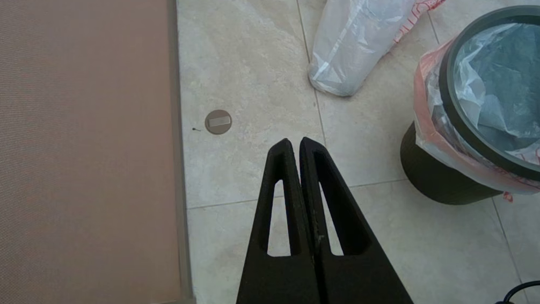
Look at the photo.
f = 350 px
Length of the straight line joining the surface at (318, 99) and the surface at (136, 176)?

44.7 centimetres.

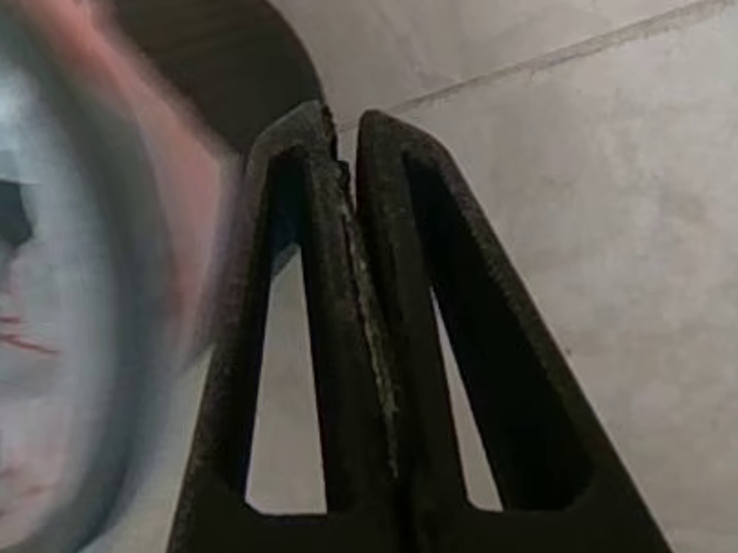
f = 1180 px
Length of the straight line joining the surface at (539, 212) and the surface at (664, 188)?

6.0 centimetres.

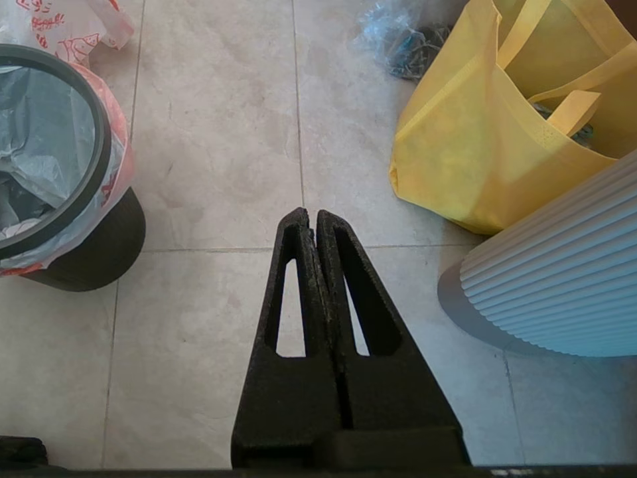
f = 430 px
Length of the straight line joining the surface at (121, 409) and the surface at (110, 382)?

4.2 centimetres.

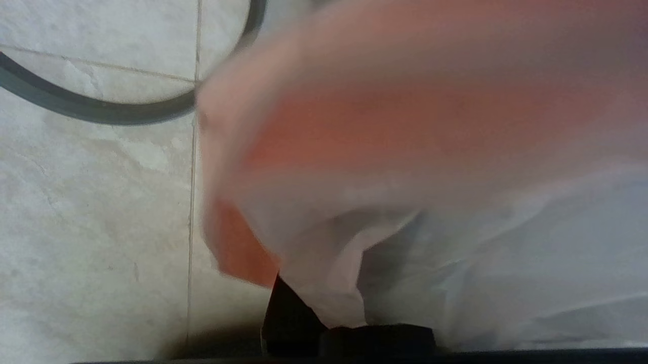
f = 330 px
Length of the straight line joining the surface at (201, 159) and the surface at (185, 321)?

28.9 centimetres.

